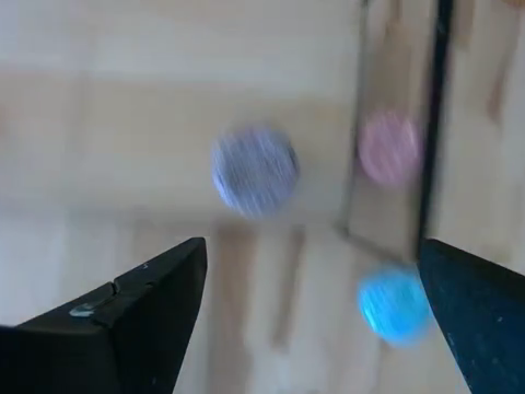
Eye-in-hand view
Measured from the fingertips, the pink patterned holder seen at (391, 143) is 22.3 cm away.
